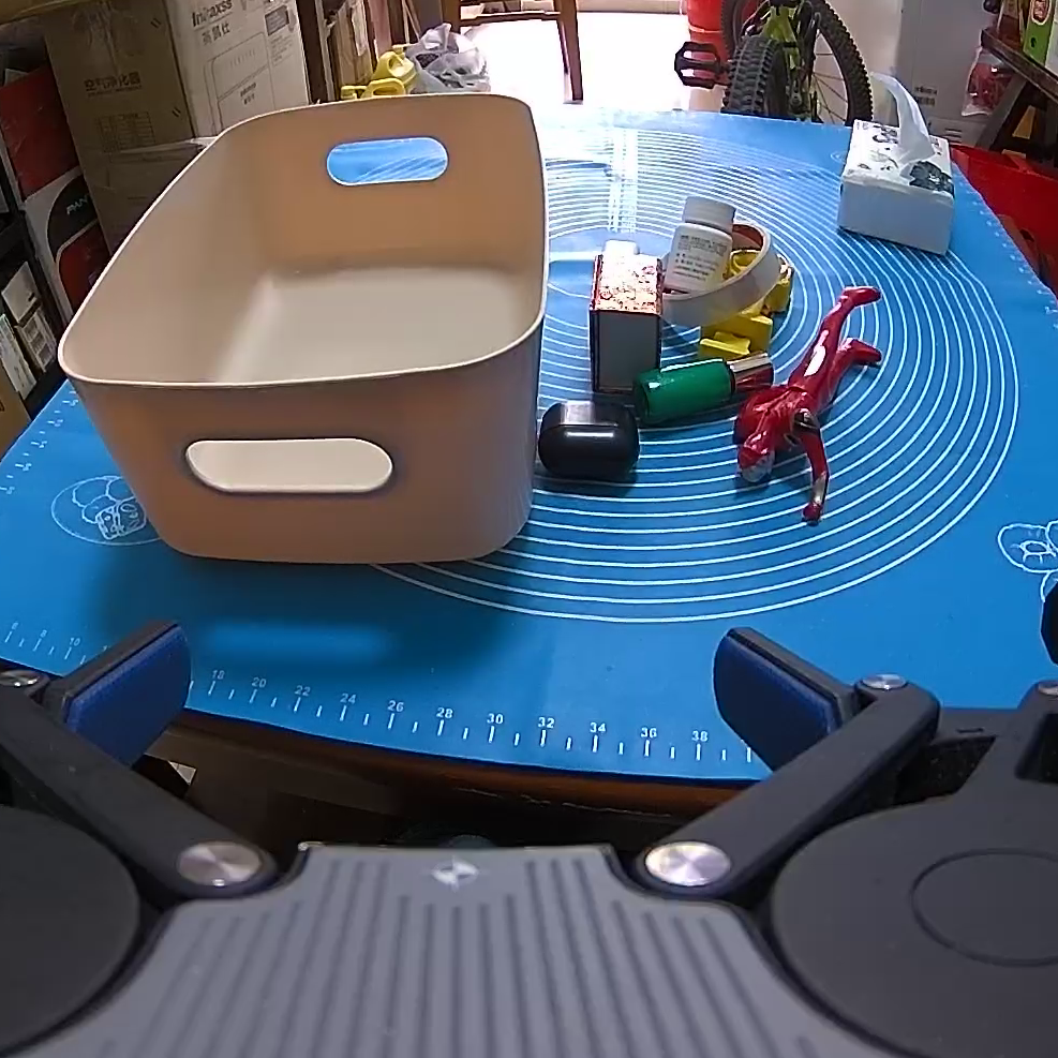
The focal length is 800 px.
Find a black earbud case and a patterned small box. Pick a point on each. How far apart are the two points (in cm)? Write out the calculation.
Black earbud case: pixel (589, 438), depth ≈ 37.4 cm
Patterned small box: pixel (626, 319), depth ≈ 39.6 cm
Offset across the image ≈ 6.5 cm
Depth offset = 39.6 − 37.4 = 2.2 cm
Straight-line distance = √(offset across the image² + depth offset²) = √(6.5² + 2.2²) = 6.9 cm
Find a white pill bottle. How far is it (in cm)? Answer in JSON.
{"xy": [699, 241], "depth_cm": 45.6}
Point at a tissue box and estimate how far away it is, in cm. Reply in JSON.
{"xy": [896, 192], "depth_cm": 50.2}
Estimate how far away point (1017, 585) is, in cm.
30.2
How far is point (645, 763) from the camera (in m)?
0.271
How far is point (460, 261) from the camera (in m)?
0.530
